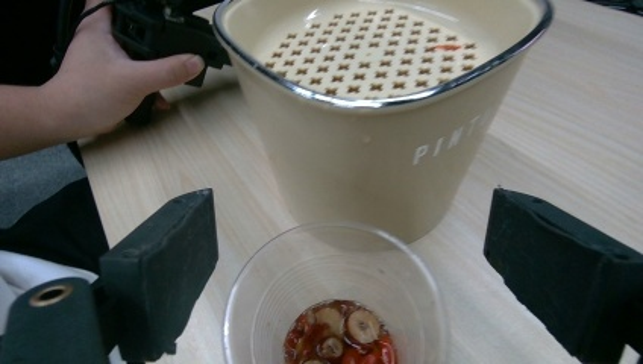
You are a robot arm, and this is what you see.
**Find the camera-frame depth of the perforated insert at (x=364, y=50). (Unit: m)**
0.186 m or so.

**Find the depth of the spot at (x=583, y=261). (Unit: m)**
0.064 m or so.

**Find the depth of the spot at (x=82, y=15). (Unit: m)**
0.252 m or so.

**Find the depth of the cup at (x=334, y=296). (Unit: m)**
0.164 m or so.

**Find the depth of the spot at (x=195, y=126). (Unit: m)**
0.317 m or so.

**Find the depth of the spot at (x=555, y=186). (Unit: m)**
0.242 m or so.

